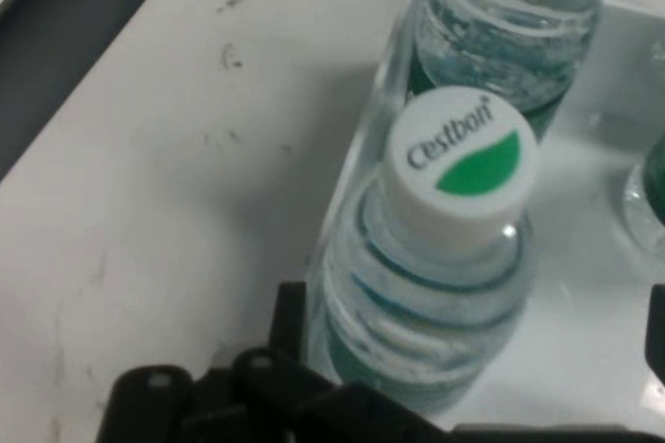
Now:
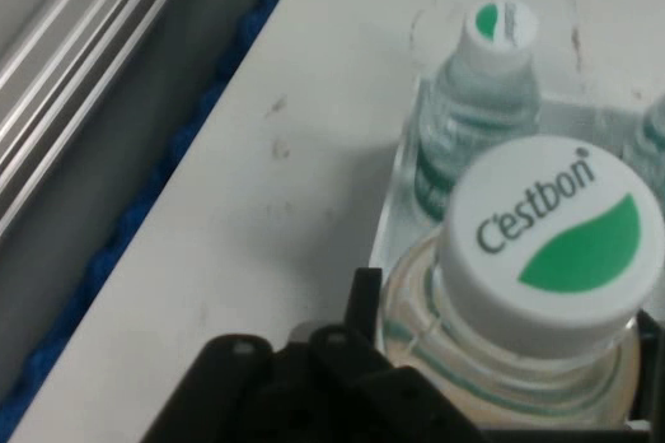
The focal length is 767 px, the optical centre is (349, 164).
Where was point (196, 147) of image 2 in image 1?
[117, 47]
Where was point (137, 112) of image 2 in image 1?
[80, 17]
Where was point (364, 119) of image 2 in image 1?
[345, 27]
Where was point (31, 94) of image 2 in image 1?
out of view
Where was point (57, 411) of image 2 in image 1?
out of view
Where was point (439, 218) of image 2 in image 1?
hidden
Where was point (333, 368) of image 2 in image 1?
on the gripper
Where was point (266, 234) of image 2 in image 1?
[200, 170]
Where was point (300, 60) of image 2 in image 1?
out of view
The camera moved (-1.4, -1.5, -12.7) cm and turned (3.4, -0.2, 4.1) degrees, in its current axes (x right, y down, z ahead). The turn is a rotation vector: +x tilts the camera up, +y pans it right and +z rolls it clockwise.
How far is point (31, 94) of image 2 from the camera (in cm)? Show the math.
In image 1: out of view, so can't triangulate
Estimated depth ≈ 58.8 cm
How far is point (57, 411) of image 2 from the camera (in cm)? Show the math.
In image 1: out of view, so can't triangulate
Estimated depth ≈ 43.5 cm
